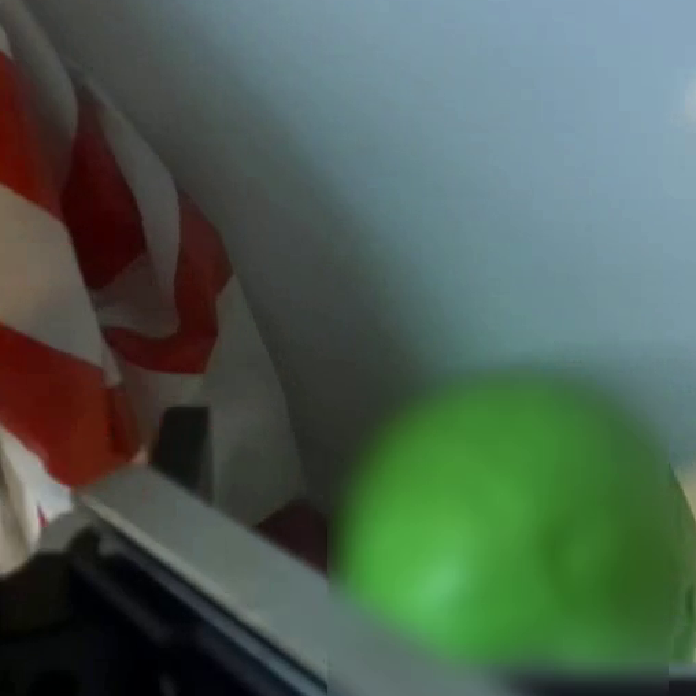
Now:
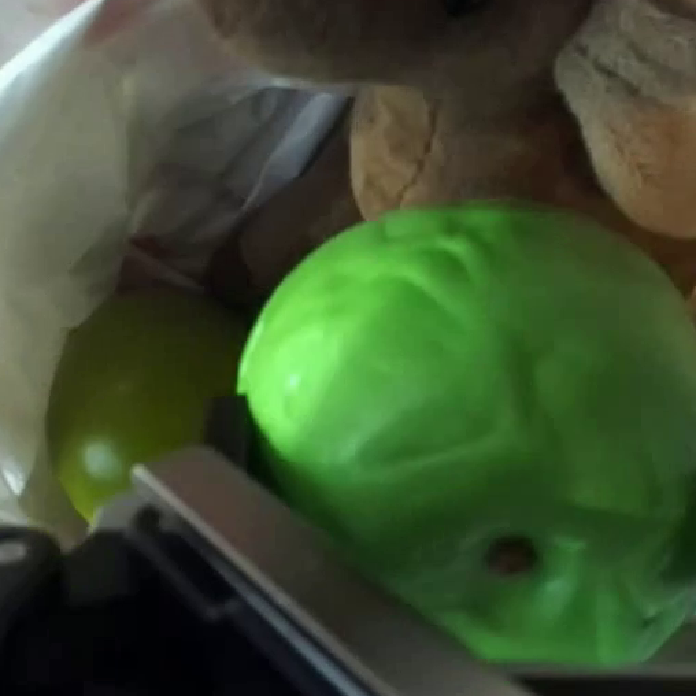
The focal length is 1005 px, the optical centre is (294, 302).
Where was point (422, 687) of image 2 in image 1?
on the gripper
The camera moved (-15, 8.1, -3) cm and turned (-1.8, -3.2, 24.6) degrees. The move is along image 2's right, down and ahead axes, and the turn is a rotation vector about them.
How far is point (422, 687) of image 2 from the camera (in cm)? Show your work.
Match in image 1: it moves with the camera, so can't triangulate
Depth ≈ 8.1 cm
